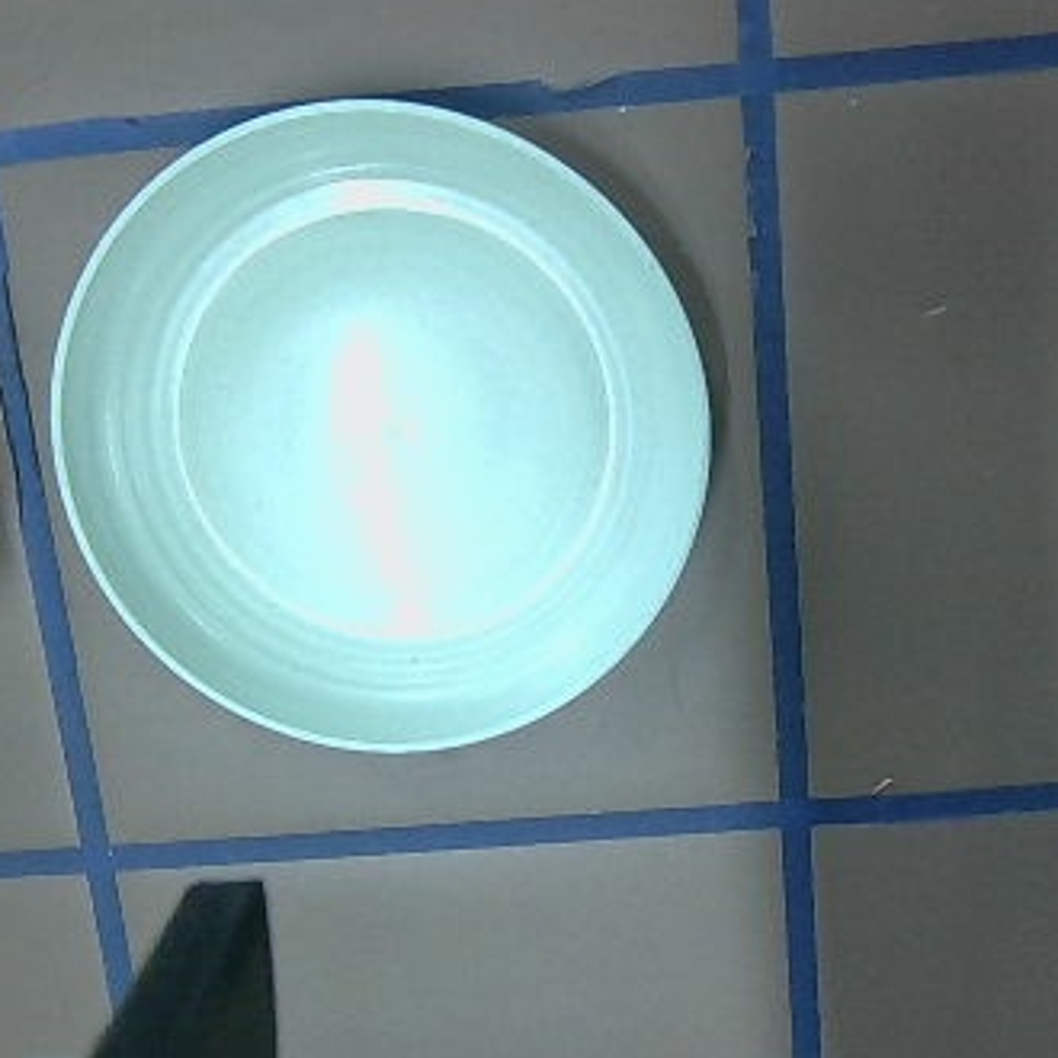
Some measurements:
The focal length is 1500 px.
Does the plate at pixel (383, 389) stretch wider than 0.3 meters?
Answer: no
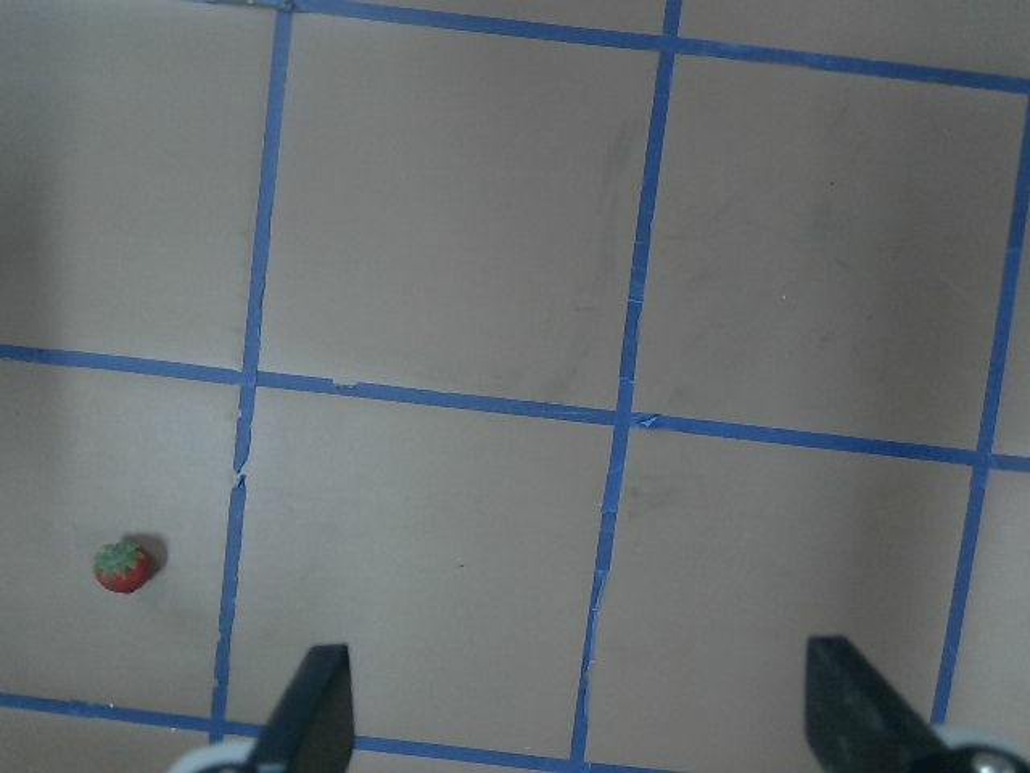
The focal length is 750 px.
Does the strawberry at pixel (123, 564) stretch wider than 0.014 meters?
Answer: yes
